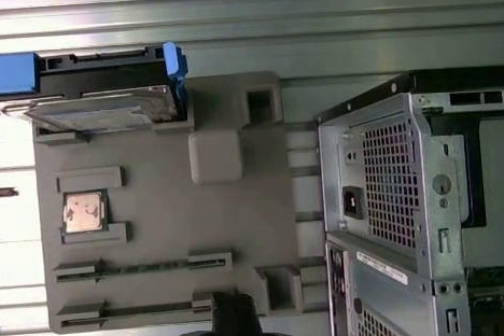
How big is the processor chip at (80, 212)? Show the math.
True size ≈ 3.4 cm
Opposite edges: (64, 214), (104, 210)
Size in pixels = sqrt((104 - 64)^2 + (214 - 210)^2) = 40 px
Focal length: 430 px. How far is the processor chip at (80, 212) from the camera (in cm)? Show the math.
Depth = focal length * true size / size in pixels = 430 * 3.4 / 40 = 36.5 cm
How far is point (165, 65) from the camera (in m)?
0.22
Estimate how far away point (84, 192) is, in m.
0.36
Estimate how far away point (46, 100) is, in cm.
22.6
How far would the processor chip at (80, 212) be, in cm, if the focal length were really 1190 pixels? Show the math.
Depth = focal length * true size / size in pixels = 1190 * 3.4 / 40 = 101.2 cm
